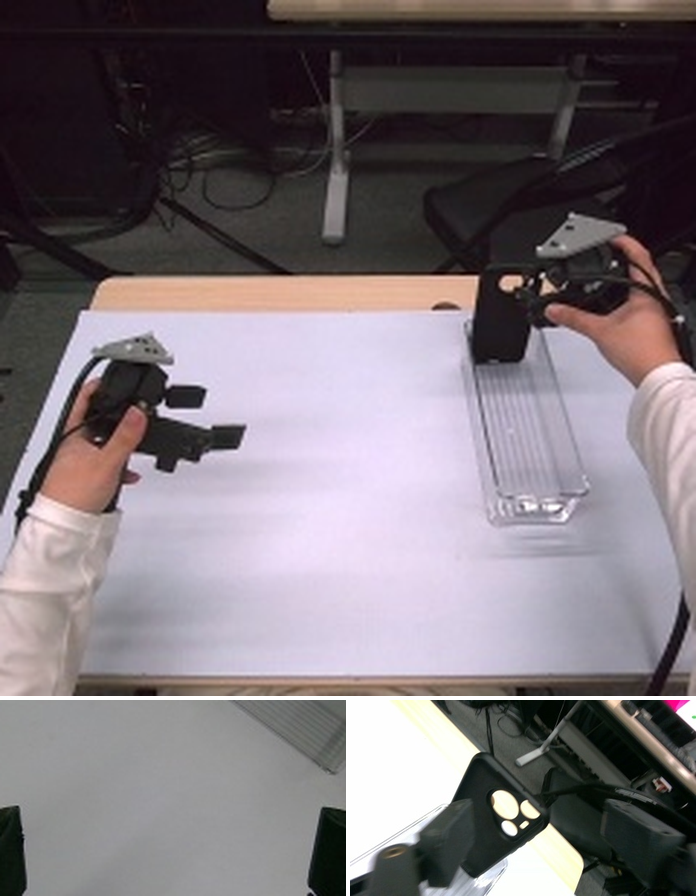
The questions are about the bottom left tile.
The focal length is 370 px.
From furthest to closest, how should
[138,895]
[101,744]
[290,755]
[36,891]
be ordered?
[290,755] → [101,744] → [138,895] → [36,891]

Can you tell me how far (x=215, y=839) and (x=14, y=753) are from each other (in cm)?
17.0

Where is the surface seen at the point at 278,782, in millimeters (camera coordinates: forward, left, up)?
(353, -97, 14)

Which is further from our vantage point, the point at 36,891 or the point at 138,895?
the point at 138,895

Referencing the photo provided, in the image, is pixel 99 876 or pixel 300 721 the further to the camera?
pixel 300 721

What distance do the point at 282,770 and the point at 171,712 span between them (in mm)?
119

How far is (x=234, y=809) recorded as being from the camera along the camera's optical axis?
0.317m

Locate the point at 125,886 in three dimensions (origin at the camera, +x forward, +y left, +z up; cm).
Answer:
(24.6, 3.3, -6.0)

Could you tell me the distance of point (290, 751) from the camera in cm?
38.3

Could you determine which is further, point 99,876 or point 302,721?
point 302,721

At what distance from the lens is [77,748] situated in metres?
0.302

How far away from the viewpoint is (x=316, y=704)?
0.444m

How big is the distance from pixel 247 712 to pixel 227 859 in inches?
7.05

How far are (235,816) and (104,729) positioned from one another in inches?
5.31

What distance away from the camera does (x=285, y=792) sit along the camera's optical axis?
0.348 meters

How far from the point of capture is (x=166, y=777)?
1.030 feet

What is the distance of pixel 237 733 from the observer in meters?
0.376

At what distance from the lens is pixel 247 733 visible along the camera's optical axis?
1.248 feet

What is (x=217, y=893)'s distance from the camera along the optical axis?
0.872 ft

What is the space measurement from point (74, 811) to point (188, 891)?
10.1 cm

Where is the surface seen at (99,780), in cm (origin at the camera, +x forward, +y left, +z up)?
(29.1, 5.8, 1.3)

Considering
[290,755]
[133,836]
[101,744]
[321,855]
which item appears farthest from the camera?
[290,755]

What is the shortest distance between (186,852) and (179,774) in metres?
0.075
